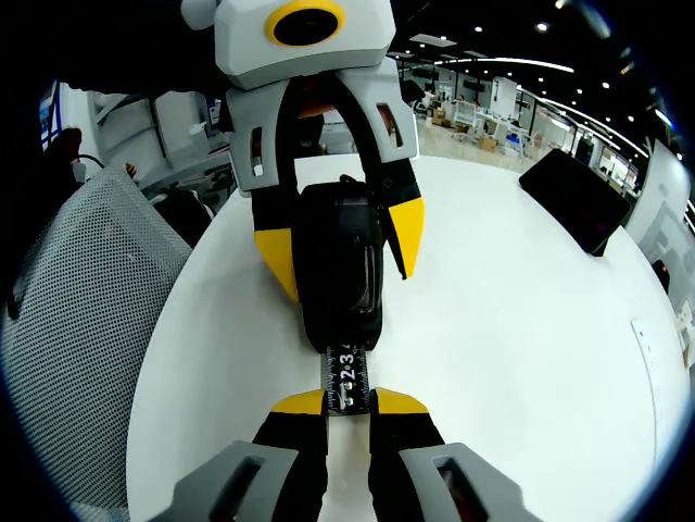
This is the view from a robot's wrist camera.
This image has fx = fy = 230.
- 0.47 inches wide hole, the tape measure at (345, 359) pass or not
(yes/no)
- no
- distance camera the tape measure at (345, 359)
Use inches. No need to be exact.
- I'd say 5 inches.
